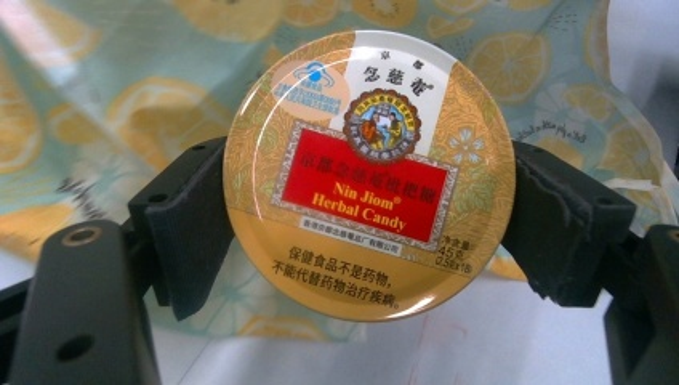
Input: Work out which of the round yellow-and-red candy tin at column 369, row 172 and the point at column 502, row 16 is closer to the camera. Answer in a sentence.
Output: Depth-wise, of the round yellow-and-red candy tin at column 369, row 172 and the point at column 502, row 16, the nearer is the round yellow-and-red candy tin at column 369, row 172.
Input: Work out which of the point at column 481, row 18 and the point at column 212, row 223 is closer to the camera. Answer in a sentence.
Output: Depth-wise, of the point at column 481, row 18 and the point at column 212, row 223, the nearer is the point at column 212, row 223.
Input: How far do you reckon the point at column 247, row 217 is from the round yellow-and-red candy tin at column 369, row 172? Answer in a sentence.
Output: The distance of the point at column 247, row 217 from the round yellow-and-red candy tin at column 369, row 172 is about 2.8 cm.
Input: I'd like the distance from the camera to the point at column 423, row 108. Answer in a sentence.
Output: Measured from the camera, the point at column 423, row 108 is 7.7 cm away.
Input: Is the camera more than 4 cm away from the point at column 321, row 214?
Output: yes
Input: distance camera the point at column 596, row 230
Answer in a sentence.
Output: The point at column 596, row 230 has a depth from the camera of 6.7 cm.
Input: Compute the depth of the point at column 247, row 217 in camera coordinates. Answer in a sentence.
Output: Looking through the camera, the point at column 247, row 217 is about 7.6 cm away.
